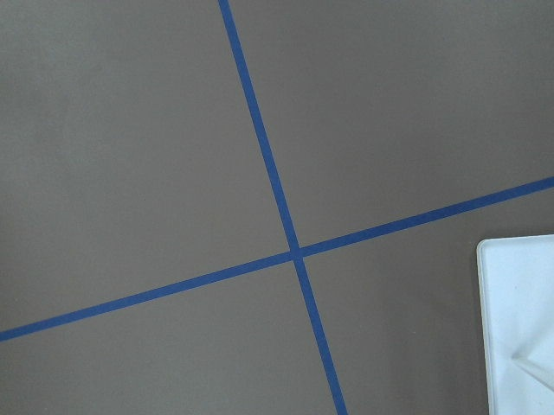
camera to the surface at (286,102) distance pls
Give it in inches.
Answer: It's 16.2 inches away.
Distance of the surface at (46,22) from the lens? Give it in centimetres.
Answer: Around 43.5 centimetres.
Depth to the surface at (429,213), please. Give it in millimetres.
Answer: The depth is 399 millimetres.
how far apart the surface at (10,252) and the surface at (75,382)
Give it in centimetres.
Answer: Just about 15.8 centimetres.
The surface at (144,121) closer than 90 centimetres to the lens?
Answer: Yes
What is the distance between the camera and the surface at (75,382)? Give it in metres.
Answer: 0.430 metres.
